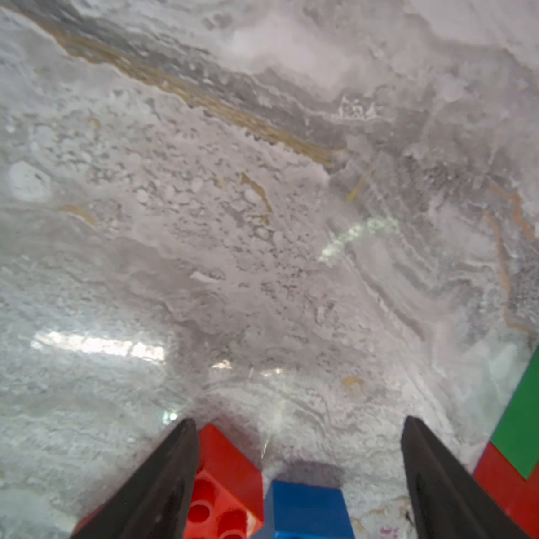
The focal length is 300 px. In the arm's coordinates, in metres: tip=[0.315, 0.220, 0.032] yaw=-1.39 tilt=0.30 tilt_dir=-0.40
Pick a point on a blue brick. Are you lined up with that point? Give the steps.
Blue brick: pixel (307, 506)
Spot straight below the gripper: (290, 395)
Gap right in the image ≈ 0.006 m
Gap up in the image ≈ -0.042 m
Image right, in the arm's axes = (cos(yaw), sin(yaw)) = (cos(-1.39), sin(-1.39)) = (0.180, -0.984)
Image up, in the arm's axes = (-sin(yaw), cos(yaw)) = (0.984, 0.180)
Move = gap right * image right + gap up * image up = 0.006 * (0.180, -0.984) + (-0.042) * (0.984, 0.180) = (-0.040, -0.013) m
Goal = tip + move = (0.315, 0.220) + (-0.040, -0.013) = (0.275, 0.207) m
Distance to move = sqrt((-0.040)^2 + (-0.013)^2) = 0.042 m
Lined up (within 0.02 m)? 0.042 >= 0.02, so no
